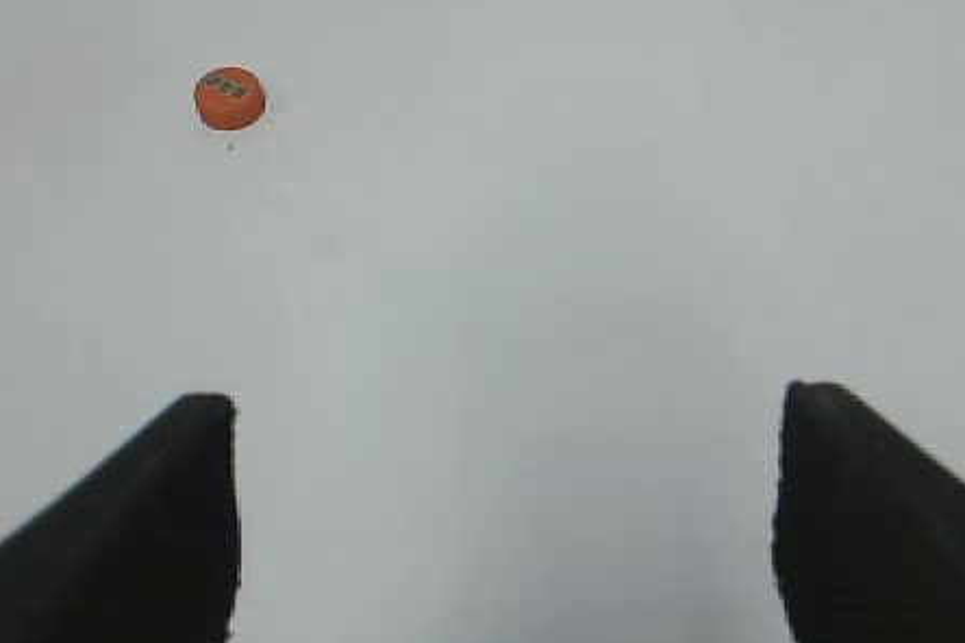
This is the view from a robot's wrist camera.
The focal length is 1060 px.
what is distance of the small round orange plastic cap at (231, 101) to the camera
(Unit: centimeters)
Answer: 47.1 cm.
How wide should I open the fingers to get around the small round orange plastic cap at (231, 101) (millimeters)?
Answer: 30 mm.
